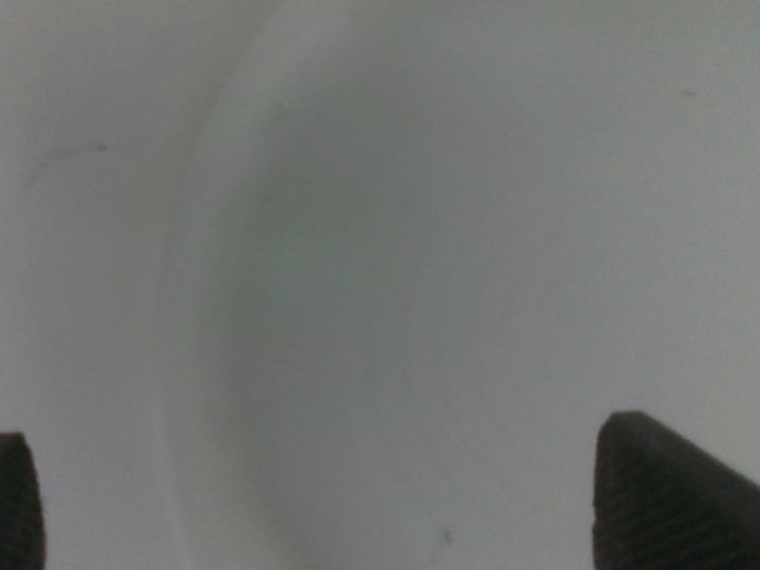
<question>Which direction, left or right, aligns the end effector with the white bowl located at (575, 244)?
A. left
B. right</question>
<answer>B</answer>
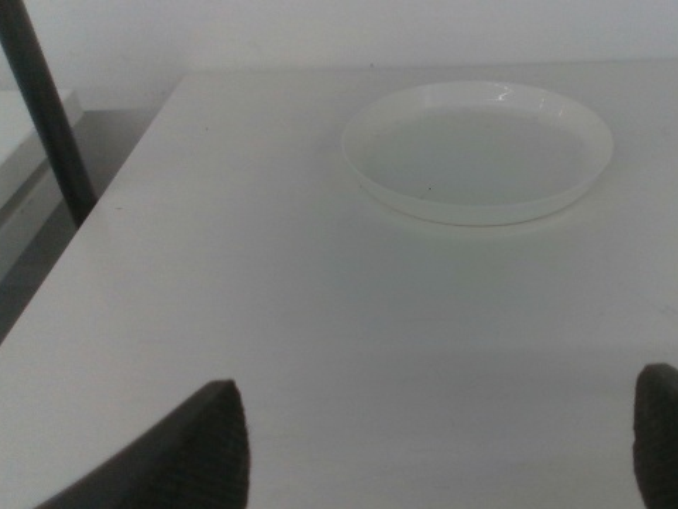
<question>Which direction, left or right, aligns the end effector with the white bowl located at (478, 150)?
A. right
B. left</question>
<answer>A</answer>
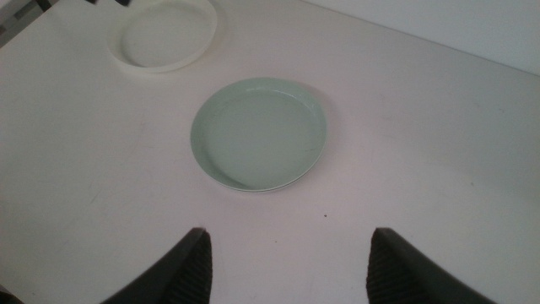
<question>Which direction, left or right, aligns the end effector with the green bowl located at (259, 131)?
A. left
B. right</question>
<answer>A</answer>
